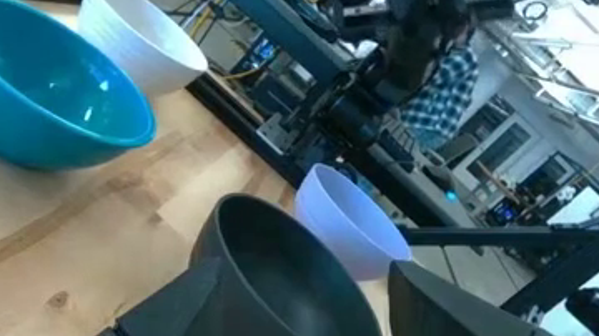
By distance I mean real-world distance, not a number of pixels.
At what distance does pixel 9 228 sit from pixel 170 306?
222mm

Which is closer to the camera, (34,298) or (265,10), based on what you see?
(34,298)

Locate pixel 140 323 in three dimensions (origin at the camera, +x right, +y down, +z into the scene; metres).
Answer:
(-0.023, 0.022, 0.074)

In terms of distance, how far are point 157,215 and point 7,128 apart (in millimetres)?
112

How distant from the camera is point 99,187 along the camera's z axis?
0.338m

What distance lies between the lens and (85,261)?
0.926ft

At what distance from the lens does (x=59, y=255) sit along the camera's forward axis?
271mm

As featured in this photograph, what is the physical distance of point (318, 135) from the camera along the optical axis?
29.26 inches

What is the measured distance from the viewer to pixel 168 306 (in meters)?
0.080

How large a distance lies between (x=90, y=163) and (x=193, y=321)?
272mm

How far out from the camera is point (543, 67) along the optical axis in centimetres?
388.7

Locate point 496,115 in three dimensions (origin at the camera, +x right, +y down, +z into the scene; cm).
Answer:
(133.2, -35.3, 380.2)

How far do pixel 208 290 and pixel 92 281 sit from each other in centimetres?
21.3

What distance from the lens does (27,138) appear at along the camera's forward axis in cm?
29.4

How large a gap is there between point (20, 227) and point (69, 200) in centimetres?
4.3

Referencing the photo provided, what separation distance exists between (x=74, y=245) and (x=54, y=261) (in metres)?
0.020

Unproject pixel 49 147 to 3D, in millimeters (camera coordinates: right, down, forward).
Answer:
(-144, -12, 300)

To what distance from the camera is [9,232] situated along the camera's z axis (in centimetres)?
25.9

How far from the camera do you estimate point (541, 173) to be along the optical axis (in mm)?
3769
